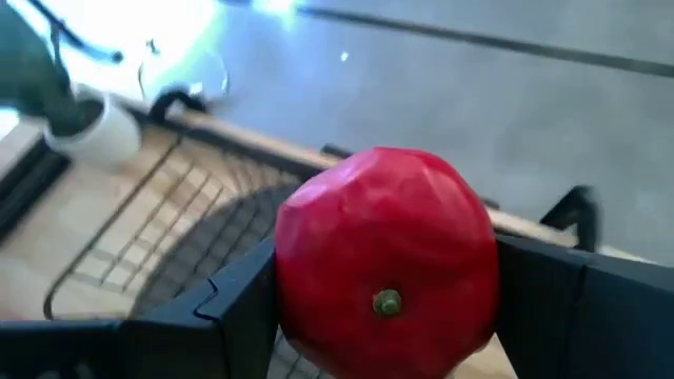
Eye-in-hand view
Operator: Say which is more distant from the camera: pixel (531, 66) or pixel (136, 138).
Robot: The farther one is pixel (531, 66).
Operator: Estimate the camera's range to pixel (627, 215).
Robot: Looks like 1.20 m.
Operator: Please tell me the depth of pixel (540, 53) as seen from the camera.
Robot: Depth: 1.60 m.
